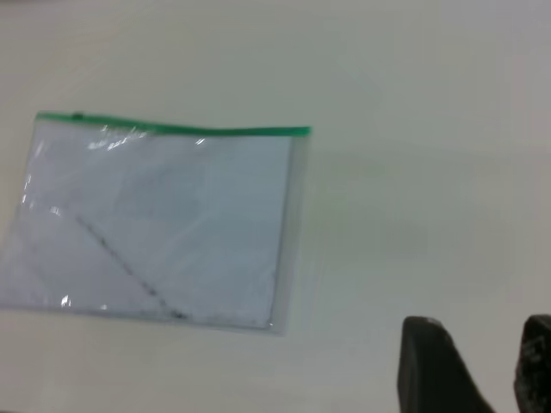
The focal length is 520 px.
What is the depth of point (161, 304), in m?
0.503
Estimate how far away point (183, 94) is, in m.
0.595
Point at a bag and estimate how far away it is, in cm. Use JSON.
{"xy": [164, 224], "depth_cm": 53.9}
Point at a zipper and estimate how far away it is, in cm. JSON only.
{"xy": [190, 129], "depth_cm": 56.7}
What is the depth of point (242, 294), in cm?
49.5
